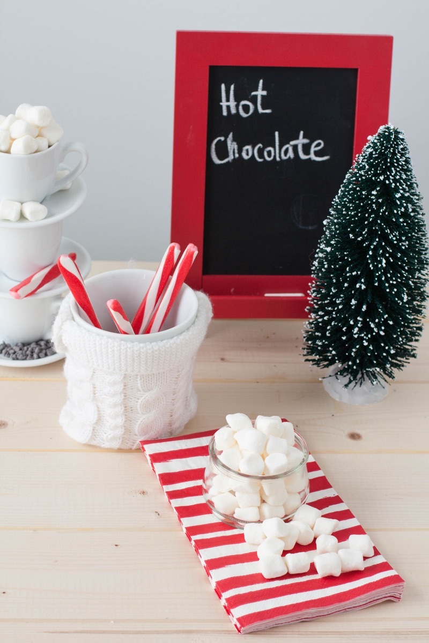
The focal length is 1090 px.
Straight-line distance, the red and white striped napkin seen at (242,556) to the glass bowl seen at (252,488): 0.04 m.
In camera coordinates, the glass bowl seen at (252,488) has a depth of 0.70 m.
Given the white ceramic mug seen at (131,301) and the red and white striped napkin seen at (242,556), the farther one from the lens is the white ceramic mug.
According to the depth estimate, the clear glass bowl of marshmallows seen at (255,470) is 0.69 m from the camera.
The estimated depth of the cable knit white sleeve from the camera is 0.76 m.
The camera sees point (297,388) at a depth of 0.88 m.
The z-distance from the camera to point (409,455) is 0.80 m.
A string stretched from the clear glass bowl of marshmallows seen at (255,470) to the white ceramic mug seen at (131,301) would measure 0.20 m.
